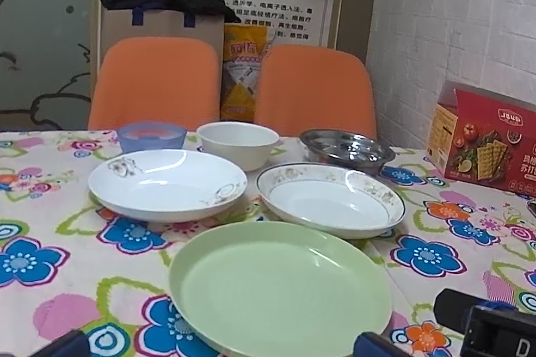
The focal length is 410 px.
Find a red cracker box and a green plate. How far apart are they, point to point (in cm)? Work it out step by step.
Red cracker box: at (486, 138), depth ~ 57.0 cm
Green plate: at (275, 295), depth ~ 33.1 cm
Difference in the image plane ~ 45.4 cm
Depth difference = 57.0 - 33.1 = 23.9 cm
Total distance = sqrt(difference in the image plane**2 + depth difference**2) = sqrt(45.4**2 + 23.9**2) = 51.3 cm
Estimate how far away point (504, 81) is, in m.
0.706
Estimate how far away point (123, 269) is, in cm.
34.8
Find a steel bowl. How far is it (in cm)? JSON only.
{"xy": [377, 153], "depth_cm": 57.9}
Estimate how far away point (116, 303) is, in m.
0.308
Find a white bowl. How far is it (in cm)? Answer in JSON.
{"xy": [342, 202], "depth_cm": 49.7}
